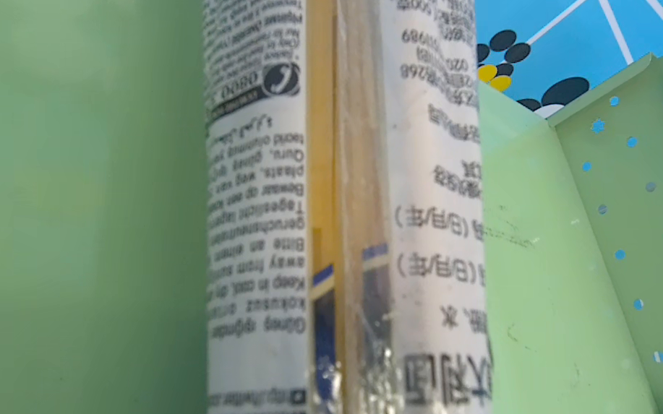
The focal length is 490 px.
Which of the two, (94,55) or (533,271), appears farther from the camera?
(533,271)

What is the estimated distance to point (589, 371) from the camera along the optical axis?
0.753ft

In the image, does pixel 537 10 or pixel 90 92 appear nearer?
pixel 90 92

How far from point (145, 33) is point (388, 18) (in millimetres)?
84

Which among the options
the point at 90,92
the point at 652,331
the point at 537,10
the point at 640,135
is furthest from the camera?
the point at 537,10

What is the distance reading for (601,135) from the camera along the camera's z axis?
12.37 inches

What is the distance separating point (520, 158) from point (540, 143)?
4.0 cm

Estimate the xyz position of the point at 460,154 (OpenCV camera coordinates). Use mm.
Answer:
(21, -8, 79)

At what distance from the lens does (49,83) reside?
11.7 cm

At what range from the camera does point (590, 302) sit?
26.2 centimetres

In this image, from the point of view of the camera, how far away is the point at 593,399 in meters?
0.221

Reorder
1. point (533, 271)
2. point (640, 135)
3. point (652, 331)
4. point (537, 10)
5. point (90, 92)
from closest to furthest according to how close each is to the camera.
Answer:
point (90, 92) → point (533, 271) → point (652, 331) → point (640, 135) → point (537, 10)

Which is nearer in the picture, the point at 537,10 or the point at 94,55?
the point at 94,55

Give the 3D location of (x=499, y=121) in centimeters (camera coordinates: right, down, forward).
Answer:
(9.6, -4.5, 27.8)

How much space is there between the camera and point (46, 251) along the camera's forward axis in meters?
0.101

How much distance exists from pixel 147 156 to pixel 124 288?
3.4 cm

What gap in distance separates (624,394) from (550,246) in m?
0.081

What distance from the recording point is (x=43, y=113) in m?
0.113

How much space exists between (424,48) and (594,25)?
0.360 metres

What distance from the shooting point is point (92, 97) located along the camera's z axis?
122 millimetres

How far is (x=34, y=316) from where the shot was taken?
95 mm

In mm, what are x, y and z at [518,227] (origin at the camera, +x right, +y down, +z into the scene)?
(95, 10, 243)

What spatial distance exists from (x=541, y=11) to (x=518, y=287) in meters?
0.230
